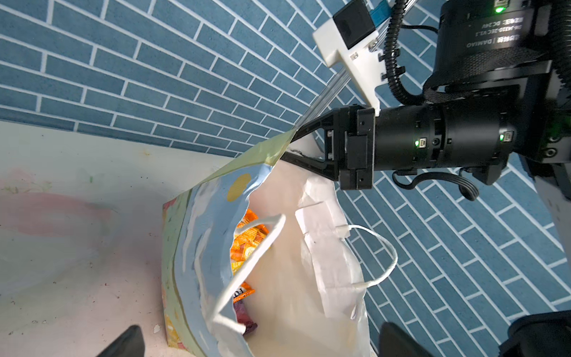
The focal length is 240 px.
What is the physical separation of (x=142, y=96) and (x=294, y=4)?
0.385m

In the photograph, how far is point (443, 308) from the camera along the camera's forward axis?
665 mm

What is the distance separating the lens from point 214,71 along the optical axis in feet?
1.833

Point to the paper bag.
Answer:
(187, 258)

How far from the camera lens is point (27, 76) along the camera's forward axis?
0.362 metres

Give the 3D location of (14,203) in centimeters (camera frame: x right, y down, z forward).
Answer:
(-39.5, 3.3, 30.8)

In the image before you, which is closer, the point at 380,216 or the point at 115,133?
the point at 115,133

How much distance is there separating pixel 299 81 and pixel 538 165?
607 mm

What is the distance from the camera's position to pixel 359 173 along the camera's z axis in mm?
220

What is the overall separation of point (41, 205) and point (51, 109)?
19.4 cm

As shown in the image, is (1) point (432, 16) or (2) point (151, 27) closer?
(2) point (151, 27)

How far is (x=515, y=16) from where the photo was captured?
0.610 ft

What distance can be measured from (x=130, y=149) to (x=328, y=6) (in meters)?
0.562

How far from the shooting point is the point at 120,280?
0.344 m

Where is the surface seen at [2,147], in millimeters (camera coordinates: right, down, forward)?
(-450, -47, 339)

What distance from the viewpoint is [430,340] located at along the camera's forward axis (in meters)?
0.677

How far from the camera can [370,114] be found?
0.206m
